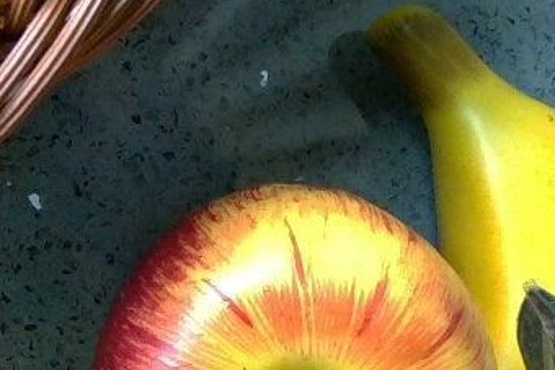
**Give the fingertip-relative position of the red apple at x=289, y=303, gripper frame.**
right 0.006 m, up 0.002 m, back 0.001 m

